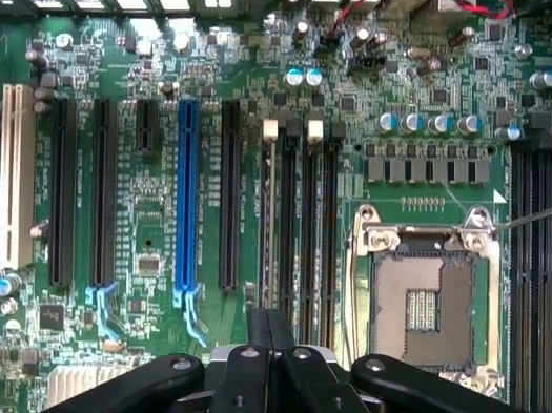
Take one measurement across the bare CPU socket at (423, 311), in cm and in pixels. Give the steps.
Actual span ≈ 4.8 cm
Edge pixels: (372, 311), (469, 312)
Span in the image = √((469 - 372)² + (312 - 311)²) = 97 px
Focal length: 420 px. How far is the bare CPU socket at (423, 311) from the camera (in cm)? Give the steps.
Depth = focal length · actual span / span in the image = 420 · 4.8 / 97 = 20.8 cm
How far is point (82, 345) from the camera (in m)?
0.206
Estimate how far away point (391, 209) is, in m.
0.206
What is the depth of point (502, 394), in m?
0.204
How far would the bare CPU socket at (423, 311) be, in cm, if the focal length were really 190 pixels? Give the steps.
Depth = focal length · actual span / span in the image = 190 · 4.8 / 97 = 9.4 cm
